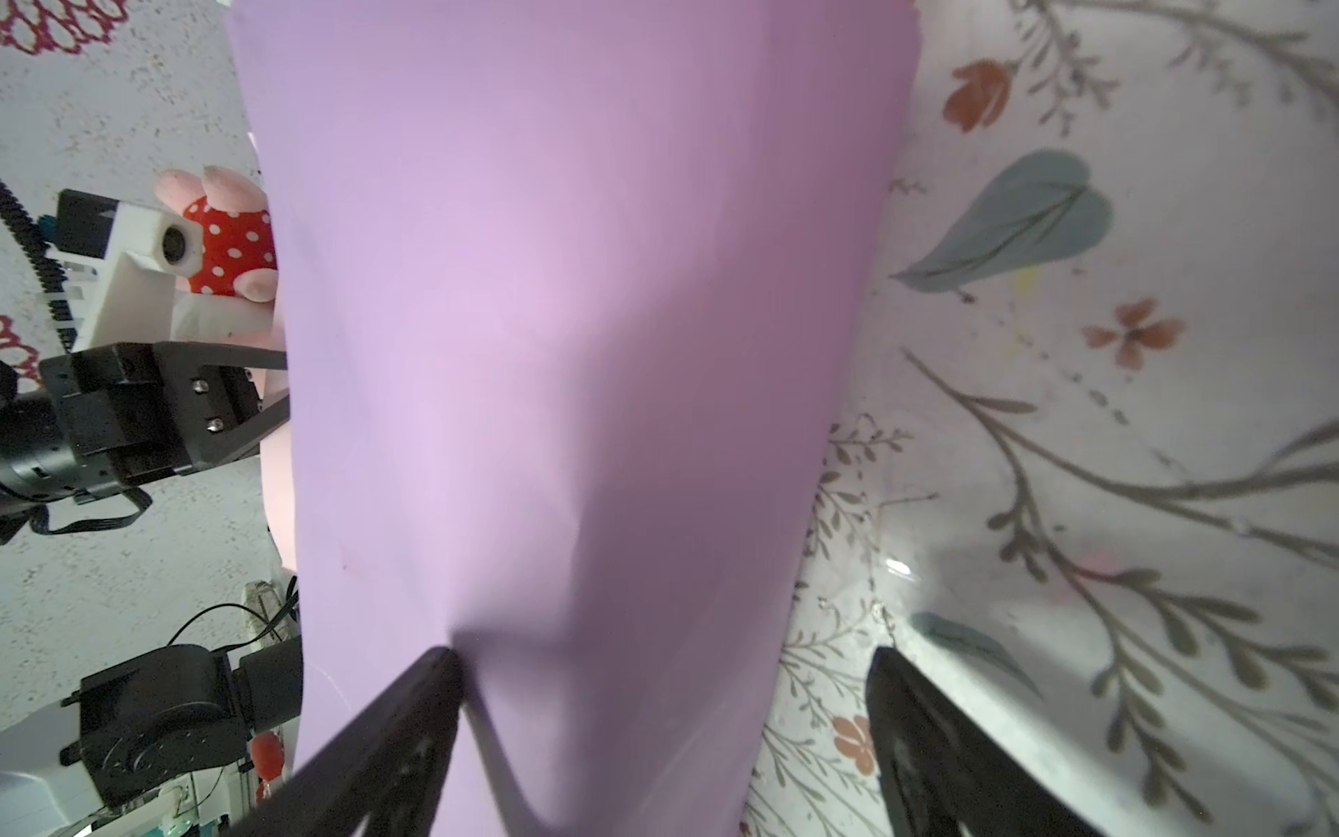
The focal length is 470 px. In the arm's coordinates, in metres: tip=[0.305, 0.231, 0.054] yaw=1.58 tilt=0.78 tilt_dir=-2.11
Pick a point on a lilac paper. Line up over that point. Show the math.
Lilac paper: at (579, 190)
Going straight down, the gripper lands at: (767, 600)
Error right in the picture ≈ 0.009 m, ignoring height (the point only appears left of the landing spot because of the viewpoint)
Error up in the picture ≈ 0.079 m
Picture right, in the arm's axes = (cos(yaw), sin(yaw)) = (cos(1.58), sin(1.58)) = (-0.009, 1.000)
Picture up, in the arm's axes = (-sin(yaw), cos(yaw)) = (-1.000, -0.009)
Move = error right · picture right + error up · picture up = 0.009 · (-0.009, 1.000) + 0.079 · (-1.000, -0.009) = (-0.079, 0.008) m
Target = tip + move = (0.305, 0.231) + (-0.079, 0.008) = (0.226, 0.239) m
Length of the move = √((-0.079)² + 0.008²) = 0.079 m
Lined up before moving (within 0.02 m)? 0.079 ≥ 0.02, so no
